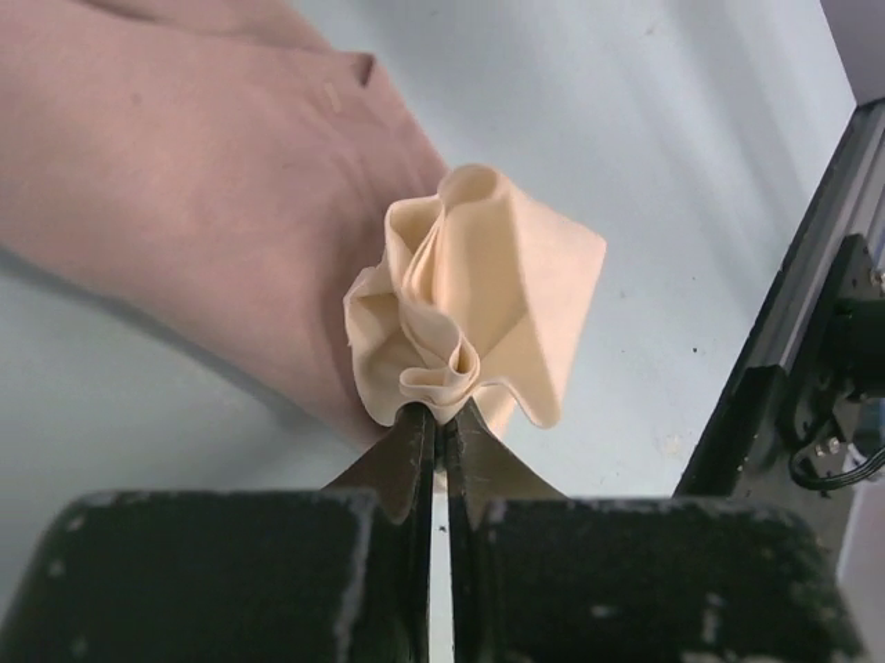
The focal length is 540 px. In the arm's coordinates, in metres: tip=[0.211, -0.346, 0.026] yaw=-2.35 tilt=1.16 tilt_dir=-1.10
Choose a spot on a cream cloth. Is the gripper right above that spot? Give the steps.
Cream cloth: pixel (472, 307)
Spot straight below the gripper: (440, 399)
Gap right in the picture ≈ -0.009 m (as if seen from straight overhead; perspective puts the point's pixel right of the landing spot)
Gap up in the picture ≈ 0.021 m
Picture right, in the arm's axes = (cos(yaw), sin(yaw)) = (cos(-2.35), sin(-2.35)) = (-0.703, -0.711)
Picture up, in the arm's axes = (-sin(yaw), cos(yaw)) = (0.711, -0.703)
Move = gap right × picture right + gap up × picture up = -0.009 × (-0.703, -0.711) + 0.021 × (0.711, -0.703) = (0.021, -0.008) m
Target = tip + move = (0.211, -0.346) + (0.021, -0.008) = (0.232, -0.354) m
Length of the move = √(0.021² + (-0.008)²) = 0.022 m
Lined up (within 0.02 m)? 0.022 ≥ 0.02, so no
